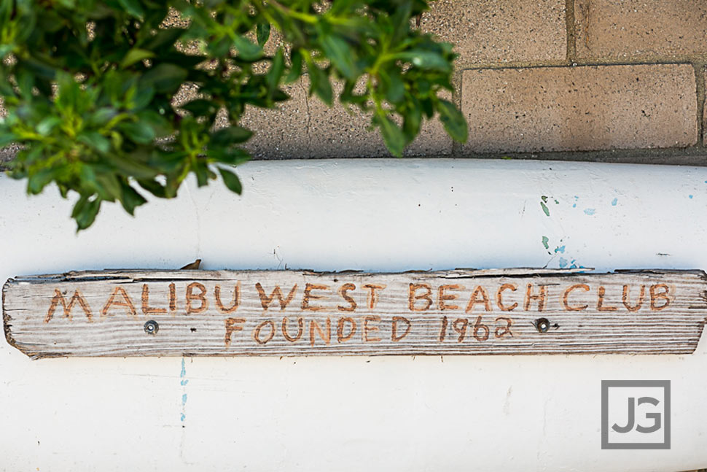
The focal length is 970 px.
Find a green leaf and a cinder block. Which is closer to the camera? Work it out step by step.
Green leaf: pixel (425, 60), depth ≈ 105.8 cm
Cinder block: pixel (579, 108), depth ≈ 176.3 cm
Comparison: 105.8 < 176.3
Answer: green leaf
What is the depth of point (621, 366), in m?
1.582
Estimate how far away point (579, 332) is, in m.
1.550
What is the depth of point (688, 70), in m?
1.772
